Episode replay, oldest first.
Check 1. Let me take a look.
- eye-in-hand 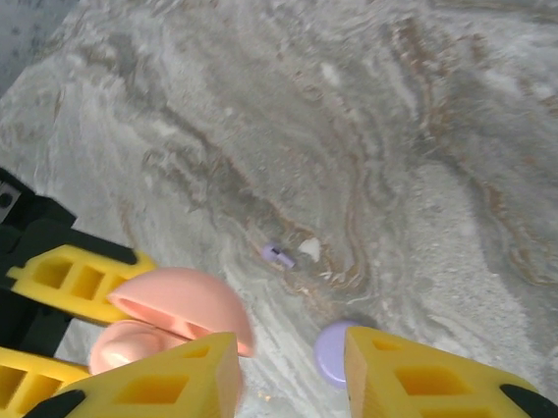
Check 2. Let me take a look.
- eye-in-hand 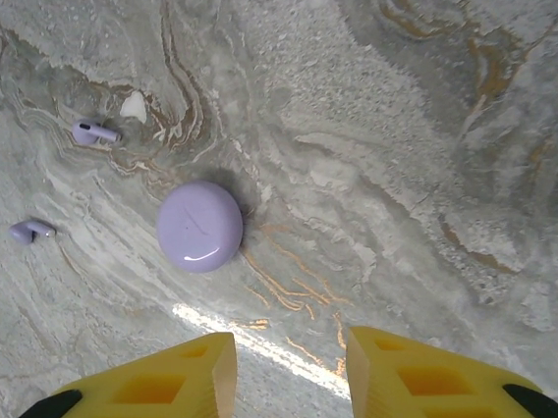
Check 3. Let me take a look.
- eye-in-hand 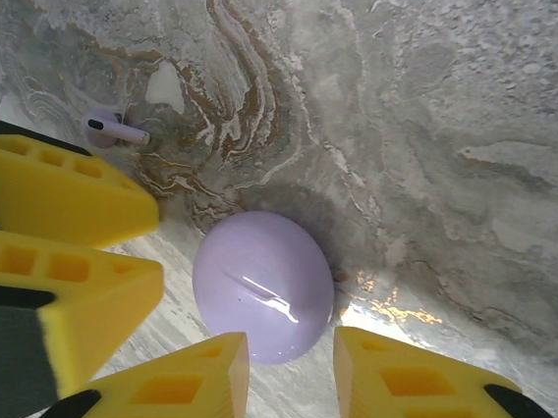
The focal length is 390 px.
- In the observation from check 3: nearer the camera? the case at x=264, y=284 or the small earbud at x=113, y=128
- The case is in front.
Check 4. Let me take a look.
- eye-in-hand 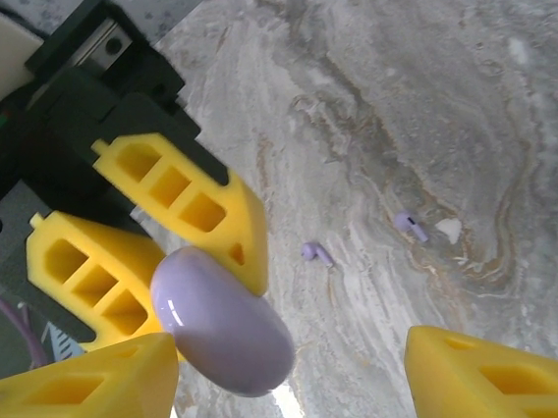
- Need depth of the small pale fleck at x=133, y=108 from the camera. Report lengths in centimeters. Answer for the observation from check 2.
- Its depth is about 23.8 cm.
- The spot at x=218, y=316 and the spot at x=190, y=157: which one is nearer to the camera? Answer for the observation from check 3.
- The spot at x=218, y=316 is closest.
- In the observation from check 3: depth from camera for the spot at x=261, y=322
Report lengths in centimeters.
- Close to 11.0 cm.
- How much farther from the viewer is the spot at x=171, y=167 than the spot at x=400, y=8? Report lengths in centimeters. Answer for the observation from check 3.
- The spot at x=171, y=167 is farther by 5.4 cm.
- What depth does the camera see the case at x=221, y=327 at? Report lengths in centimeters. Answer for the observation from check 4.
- Looks like 9.6 cm.
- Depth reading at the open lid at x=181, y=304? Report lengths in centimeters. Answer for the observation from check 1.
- 11.3 cm from the camera.
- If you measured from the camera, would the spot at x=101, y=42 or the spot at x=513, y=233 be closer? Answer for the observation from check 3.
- Should be the spot at x=513, y=233.
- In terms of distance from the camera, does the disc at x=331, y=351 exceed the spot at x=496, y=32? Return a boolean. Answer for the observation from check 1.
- False
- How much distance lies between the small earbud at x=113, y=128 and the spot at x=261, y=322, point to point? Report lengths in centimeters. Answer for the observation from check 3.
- About 9.9 cm, straight-line.
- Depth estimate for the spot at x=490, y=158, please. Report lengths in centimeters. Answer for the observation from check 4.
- It's about 31.3 cm away.
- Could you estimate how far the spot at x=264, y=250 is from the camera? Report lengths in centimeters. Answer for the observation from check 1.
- Depth: 34.0 cm.
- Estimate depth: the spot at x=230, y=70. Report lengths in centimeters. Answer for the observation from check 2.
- Roughly 21.4 cm.
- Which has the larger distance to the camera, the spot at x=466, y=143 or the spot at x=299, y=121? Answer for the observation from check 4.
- The spot at x=299, y=121 is deeper.
